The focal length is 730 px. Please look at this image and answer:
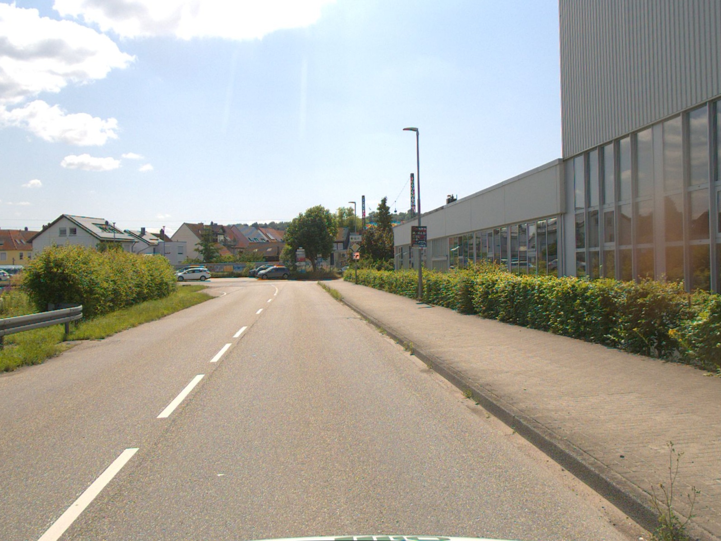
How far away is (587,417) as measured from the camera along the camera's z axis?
6.63 meters

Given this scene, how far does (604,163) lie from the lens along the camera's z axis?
21604 mm

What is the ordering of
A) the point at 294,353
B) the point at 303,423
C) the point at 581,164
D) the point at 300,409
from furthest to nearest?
the point at 581,164, the point at 294,353, the point at 300,409, the point at 303,423

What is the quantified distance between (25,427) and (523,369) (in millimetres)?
6061

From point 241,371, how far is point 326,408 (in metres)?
3.25

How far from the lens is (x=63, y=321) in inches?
684

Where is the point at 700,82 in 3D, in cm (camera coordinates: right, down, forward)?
(661, -348, 1417)

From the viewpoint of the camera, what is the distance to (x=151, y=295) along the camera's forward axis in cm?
3599

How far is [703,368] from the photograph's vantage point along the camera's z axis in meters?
8.83

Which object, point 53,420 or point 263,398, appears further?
point 263,398

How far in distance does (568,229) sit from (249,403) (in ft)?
50.3

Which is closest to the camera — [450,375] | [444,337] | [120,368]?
[450,375]

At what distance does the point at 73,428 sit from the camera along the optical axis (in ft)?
23.4

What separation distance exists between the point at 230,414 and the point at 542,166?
17303 mm

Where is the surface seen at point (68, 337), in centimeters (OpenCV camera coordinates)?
(-714, 157, 1775)

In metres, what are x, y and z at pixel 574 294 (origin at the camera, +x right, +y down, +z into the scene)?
(3.93, 0.42, 13.40)

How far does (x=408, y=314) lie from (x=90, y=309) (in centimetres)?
997

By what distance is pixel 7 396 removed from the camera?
949cm

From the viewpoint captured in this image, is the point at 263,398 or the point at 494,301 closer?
the point at 263,398

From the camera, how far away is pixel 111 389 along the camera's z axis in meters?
9.58

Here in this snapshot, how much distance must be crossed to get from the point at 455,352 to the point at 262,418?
5188 millimetres

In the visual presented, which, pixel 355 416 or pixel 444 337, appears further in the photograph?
pixel 444 337

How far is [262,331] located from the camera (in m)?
17.9
